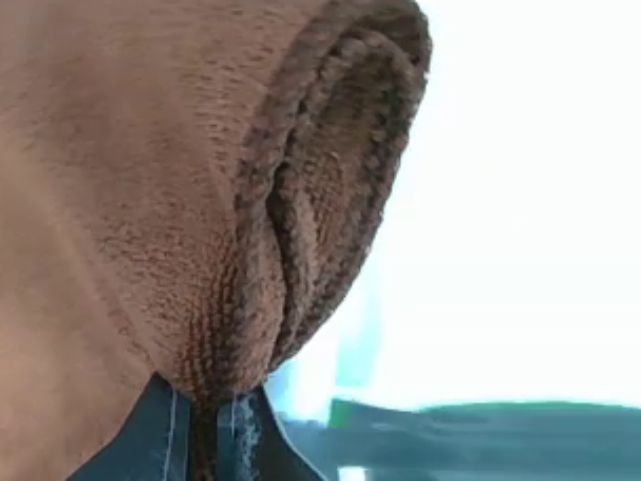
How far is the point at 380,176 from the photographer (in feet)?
0.488

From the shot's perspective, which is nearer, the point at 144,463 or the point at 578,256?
the point at 144,463

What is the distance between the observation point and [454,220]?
0.298m

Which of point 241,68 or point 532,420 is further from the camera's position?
point 532,420

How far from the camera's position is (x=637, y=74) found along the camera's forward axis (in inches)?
11.77

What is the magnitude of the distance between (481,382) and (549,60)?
0.118 meters

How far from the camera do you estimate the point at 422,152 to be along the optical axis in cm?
28.8

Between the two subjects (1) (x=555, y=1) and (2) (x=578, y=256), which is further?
(2) (x=578, y=256)

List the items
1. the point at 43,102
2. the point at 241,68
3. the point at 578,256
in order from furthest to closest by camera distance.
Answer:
the point at 578,256 > the point at 43,102 > the point at 241,68

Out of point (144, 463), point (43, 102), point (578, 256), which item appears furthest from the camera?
point (578, 256)

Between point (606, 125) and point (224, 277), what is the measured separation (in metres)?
0.215

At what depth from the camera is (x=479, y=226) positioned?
301 millimetres

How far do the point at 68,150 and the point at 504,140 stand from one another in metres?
0.183

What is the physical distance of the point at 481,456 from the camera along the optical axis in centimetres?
32.7

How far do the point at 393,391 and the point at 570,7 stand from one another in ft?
0.475

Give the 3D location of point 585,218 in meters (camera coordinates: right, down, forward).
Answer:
(0.094, -0.007, 0.310)

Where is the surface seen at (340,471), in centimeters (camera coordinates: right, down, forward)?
(0.7, 8.8, 31.3)

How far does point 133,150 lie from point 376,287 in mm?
172

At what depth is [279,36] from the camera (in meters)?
0.126

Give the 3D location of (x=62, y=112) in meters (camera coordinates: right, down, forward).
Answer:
(-0.048, -0.023, 0.149)

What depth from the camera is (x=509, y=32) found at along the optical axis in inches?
11.18

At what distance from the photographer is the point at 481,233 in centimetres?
30.2

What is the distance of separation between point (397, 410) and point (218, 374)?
0.199 meters
